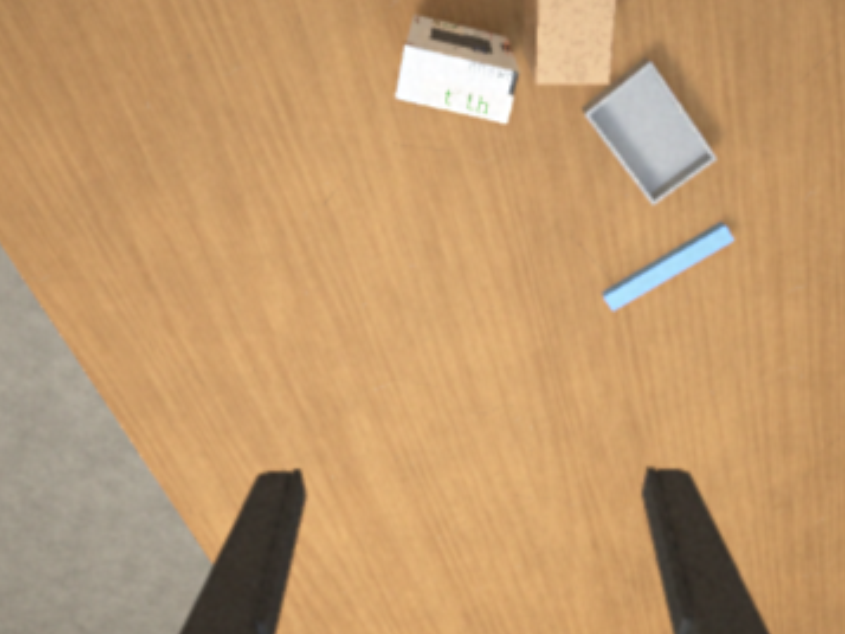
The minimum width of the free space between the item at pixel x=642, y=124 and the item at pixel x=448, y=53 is 2 in.
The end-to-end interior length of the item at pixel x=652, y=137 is 3 in.
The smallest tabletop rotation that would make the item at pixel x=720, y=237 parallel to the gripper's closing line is 35°.
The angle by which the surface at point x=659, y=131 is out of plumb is 90°.
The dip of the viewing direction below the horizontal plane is 60°.
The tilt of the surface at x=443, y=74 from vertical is 90°.
